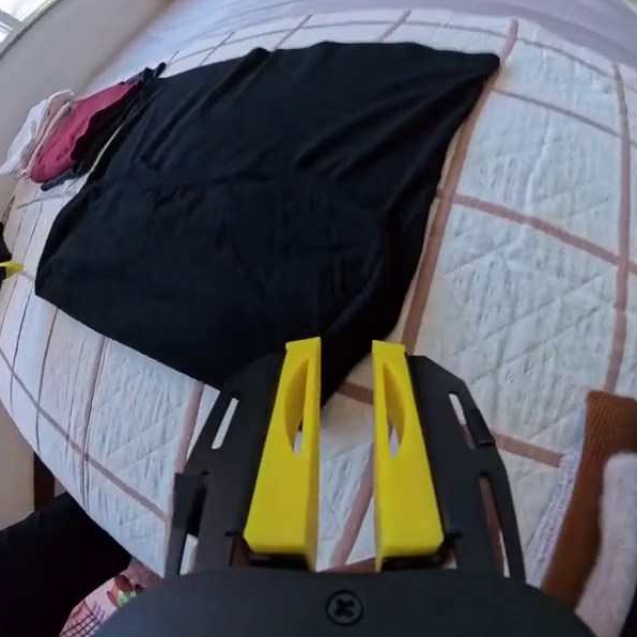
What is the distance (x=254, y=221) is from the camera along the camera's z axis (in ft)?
1.092

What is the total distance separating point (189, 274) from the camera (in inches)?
13.53

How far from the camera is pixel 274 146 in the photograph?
0.360m

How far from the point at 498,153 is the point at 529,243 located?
0.387 feet

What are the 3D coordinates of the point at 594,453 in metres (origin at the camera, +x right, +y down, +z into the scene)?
(0.208, 0.090, 0.145)

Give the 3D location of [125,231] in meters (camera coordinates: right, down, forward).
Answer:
(-0.300, -0.148, 0.417)

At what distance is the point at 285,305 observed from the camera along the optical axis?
0.298 meters

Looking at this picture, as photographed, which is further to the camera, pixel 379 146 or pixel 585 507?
pixel 379 146

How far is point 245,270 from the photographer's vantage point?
0.320m

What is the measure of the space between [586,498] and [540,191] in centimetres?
29.4

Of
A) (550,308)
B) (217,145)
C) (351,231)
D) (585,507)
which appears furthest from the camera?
(217,145)

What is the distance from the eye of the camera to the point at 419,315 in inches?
10.20

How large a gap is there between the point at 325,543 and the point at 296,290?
248mm

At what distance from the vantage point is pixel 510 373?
22.1 centimetres

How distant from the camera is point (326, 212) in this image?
30.9cm

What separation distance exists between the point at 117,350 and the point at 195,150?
1.008 ft

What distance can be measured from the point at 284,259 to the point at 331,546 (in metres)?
0.288

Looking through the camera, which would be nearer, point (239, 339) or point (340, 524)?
point (340, 524)

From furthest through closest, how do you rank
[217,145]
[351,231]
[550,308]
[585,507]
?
[217,145] > [351,231] > [550,308] > [585,507]

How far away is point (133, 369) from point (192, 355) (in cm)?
10.8

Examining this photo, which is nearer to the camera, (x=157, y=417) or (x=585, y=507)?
(x=585, y=507)

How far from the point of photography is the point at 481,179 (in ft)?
0.897

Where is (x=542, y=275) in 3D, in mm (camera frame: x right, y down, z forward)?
(204, -51, 230)
